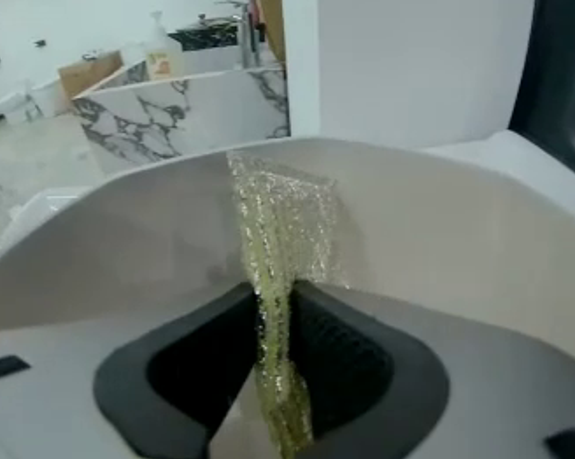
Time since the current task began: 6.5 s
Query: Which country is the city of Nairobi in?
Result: Nairobi is in Kenya.
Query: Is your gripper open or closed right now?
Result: Closed around a shiny item
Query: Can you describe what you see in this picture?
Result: Two black gripper fingers hold a thin, shiny yellow-green item in front of a pale curved surface, with a marble-patterned sink, a faucet and a soap bottle in the background.
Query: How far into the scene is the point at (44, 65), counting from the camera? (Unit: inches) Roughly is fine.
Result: Approx. 108 inches.
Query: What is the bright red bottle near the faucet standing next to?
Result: The bottle near the faucet isn't bright red; it is pale with a yellow-orange label.
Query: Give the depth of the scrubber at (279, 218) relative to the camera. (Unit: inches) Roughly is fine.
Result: Approx. 4 inches.
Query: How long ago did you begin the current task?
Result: 6.5 seconds ago
